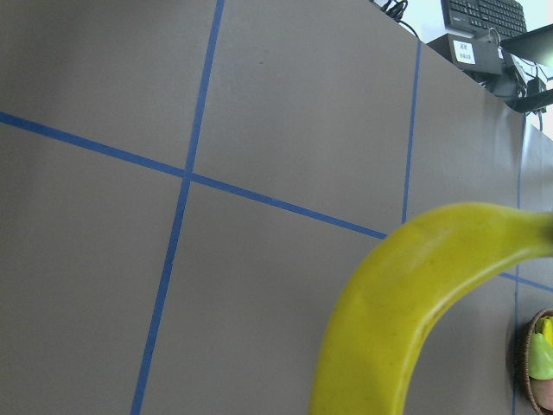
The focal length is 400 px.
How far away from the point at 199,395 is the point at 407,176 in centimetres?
49.0

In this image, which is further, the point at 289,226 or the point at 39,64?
the point at 289,226

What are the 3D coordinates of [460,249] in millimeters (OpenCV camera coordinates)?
(77, 17, 166)

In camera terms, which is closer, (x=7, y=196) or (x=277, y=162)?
(x=7, y=196)

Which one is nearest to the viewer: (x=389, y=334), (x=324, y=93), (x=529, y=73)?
(x=389, y=334)

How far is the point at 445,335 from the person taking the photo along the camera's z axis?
0.728 metres

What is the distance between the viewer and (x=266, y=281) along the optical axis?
52.5 cm

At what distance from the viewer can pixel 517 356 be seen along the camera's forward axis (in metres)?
0.860

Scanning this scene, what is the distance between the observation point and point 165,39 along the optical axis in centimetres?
47.8

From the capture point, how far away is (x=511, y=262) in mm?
182

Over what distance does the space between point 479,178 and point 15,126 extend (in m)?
0.820

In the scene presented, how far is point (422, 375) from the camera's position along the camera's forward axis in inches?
26.92

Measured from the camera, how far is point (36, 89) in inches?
15.60

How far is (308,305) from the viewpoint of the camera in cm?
56.0

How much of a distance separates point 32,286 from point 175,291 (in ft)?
0.465

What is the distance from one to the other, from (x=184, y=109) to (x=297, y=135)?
17.1 centimetres

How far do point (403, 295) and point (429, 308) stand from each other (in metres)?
0.012

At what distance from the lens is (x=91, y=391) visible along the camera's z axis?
1.307 ft

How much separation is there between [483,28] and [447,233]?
1.172 metres

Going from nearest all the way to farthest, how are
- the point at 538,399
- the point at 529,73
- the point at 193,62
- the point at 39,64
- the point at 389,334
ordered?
the point at 389,334, the point at 39,64, the point at 193,62, the point at 538,399, the point at 529,73

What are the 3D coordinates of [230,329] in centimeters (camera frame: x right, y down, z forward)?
(-5.6, 14.7, 49.0)

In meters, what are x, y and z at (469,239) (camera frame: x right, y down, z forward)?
(0.081, 0.013, 0.169)

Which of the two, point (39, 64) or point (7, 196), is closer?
point (7, 196)
